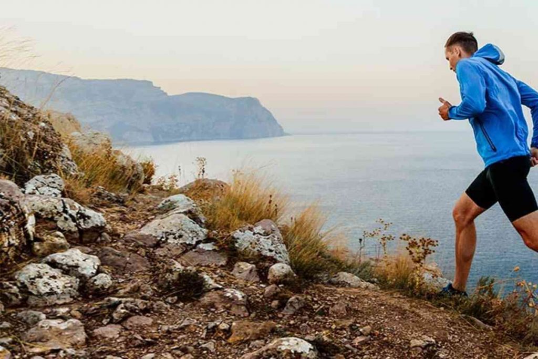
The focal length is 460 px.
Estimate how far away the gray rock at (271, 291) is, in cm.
362.7
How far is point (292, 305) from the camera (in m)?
3.459
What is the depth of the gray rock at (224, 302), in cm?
341.8
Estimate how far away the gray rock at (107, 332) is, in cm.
282.4
